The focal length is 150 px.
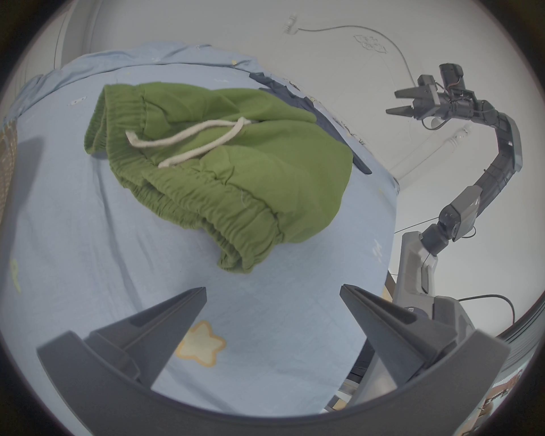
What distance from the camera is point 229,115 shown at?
0.551 feet

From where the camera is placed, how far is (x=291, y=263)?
14.6 cm

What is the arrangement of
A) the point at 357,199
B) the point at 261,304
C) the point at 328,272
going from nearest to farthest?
the point at 261,304 < the point at 328,272 < the point at 357,199

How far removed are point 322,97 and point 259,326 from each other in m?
1.16

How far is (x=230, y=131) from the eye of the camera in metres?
0.14

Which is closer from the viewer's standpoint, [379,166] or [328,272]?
[328,272]

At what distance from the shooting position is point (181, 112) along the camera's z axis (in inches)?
4.03

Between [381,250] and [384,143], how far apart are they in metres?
0.73

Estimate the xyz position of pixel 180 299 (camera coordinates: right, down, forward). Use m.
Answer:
(-0.050, 0.044, 0.065)

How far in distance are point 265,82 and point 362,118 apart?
0.57m

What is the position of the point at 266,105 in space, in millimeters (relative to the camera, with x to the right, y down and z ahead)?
(-10, -176, 197)

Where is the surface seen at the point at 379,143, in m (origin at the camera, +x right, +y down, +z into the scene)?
(0.593, -0.419, 0.659)

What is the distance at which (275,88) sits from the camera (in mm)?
489

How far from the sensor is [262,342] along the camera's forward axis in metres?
0.10

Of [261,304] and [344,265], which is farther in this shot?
[344,265]

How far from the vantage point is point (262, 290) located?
11.9cm

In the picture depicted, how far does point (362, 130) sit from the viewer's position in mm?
693

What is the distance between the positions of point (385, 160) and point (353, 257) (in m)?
0.80

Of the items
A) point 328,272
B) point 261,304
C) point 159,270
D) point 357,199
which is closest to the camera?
point 159,270

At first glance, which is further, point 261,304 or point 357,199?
point 357,199

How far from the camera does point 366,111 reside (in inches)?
24.88

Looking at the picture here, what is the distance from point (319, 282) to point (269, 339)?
0.256ft

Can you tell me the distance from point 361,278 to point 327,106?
101.8 centimetres
